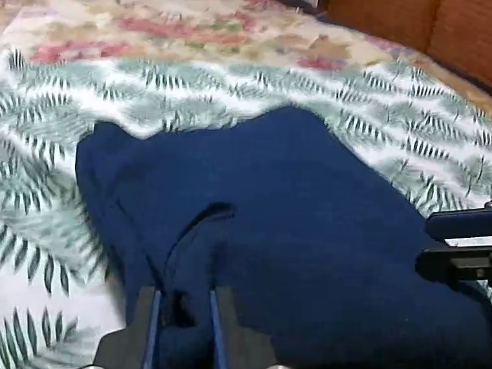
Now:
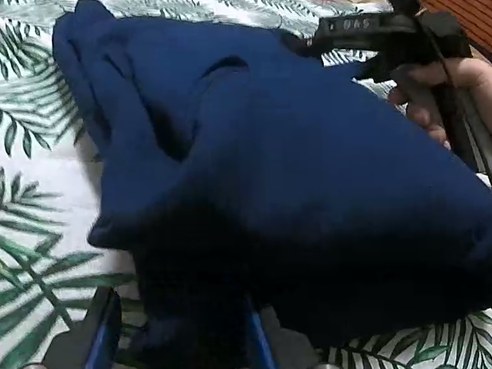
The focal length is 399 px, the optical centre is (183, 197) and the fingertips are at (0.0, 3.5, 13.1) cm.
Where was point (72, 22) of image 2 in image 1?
[91, 149]
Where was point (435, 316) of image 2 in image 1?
out of view
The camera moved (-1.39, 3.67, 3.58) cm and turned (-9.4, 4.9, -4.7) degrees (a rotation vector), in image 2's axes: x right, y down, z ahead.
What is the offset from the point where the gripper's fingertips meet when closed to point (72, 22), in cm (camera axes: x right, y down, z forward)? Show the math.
Same point in image 1: (91, 149)
Lens distortion: too large to triangulate
Estimated depth ~ 29.5 cm
Right of the camera ~ -9.1 cm
Down from the camera ~ -14.4 cm
Offset = (right, down, depth) - fingertips = (-9.1, -14.4, 29.5) - (0.0, 3.5, 13.1) = (-9.1, -17.9, 16.4) cm
If I closed now, would that point be between the fingertips? no
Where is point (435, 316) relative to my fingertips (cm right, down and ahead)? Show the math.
Same point in image 1: out of view, so can't triangulate
Estimated depth ~ 16.2 cm
Right of the camera ~ 12.5 cm
Down from the camera ~ 5.9 cm
Offset = (right, down, depth) - fingertips = (12.5, 5.9, 16.2) - (0.0, 3.5, 13.1) = (12.5, 2.4, 3.1) cm
If I closed now, would that point be between the fingertips? no
